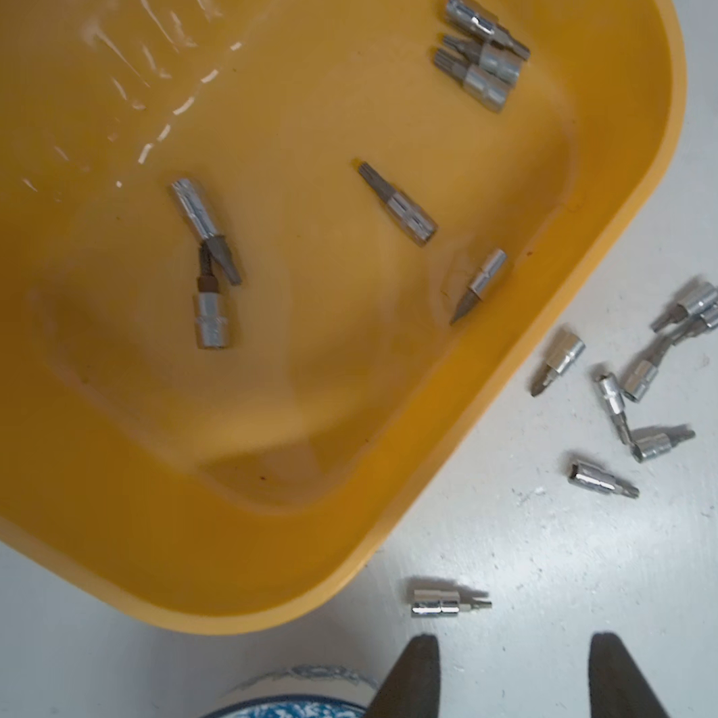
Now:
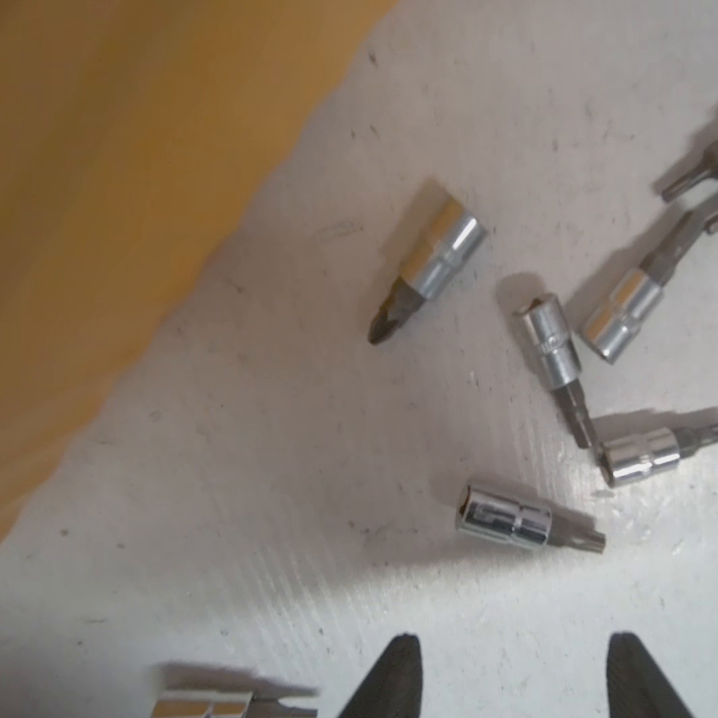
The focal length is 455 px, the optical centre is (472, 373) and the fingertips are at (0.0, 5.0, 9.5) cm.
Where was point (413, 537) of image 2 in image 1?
[543, 496]
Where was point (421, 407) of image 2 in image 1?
[550, 428]
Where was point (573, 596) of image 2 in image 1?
[623, 527]
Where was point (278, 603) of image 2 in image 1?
[472, 538]
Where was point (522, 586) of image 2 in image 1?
[597, 522]
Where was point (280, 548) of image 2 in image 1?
[477, 505]
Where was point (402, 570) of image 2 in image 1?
[536, 516]
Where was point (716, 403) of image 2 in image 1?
[684, 422]
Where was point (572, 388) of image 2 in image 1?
[620, 415]
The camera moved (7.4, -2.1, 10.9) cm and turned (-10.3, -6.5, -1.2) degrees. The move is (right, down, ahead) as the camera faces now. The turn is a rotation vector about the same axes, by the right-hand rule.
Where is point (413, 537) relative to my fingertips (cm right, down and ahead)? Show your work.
Match in image 1: (543, 496)
Lens distortion: small
With the camera's turn undone = (543, 496) rotated by (10.3, 6.5, 1.2) degrees = (592, 415)
Shift in x = 592 - 413 = 179 px
Pixels from centre = 592 - 472 = 120 px
Depth = (focal length * move right - pixels from centre * move ahead) / shift = (455 * 7.4 - 120 * 10.9) / 179 = (3367 - 1308) / 179 = 2059 / 179 = 11.5 cm
Right of the camera: about -1.5 cm
Down from the camera: about 3.9 cm
Offset = (right, down, depth) - fingertips = (-1.5, 3.9, 11.5) - (0.0, 5.0, 9.5) = (-1.5, -1.1, 2.0) cm
If I closed now, would that point be between the fingertips? no
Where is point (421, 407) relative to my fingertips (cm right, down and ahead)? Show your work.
Match in image 1: (550, 428)
Lens distortion: small
With the camera's turn undone = (550, 428) rotated by (10.3, 6.5, 1.2) degrees = (604, 348)
Shift in x = 604 - 421 = 183 px
Pixels from centre = 604 - 472 = 132 px
Depth = (focal length * move right - pixels from centre * move ahead) / shift = (455 * 7.4 - 132 * 10.9) / 183 = (3367 - 1438.8) / 183 = 1928.2 / 183 = 10.5 cm
Right of the camera = (x - centre x) * depth / focal length = (421 - 472) * 10.5 / 455 = -1.2 cm
Down from the camera = (y - centre y) * depth / focal length = (407 - 373) * 10.5 / 455 = 0.8 cm
Offset = (right, down, depth) - fingertips = (-1.2, 0.8, 10.5) - (0.0, 5.0, 9.5) = (-1.2, -4.2, 1.0) cm
If I closed now, would that point be between the fingertips? no
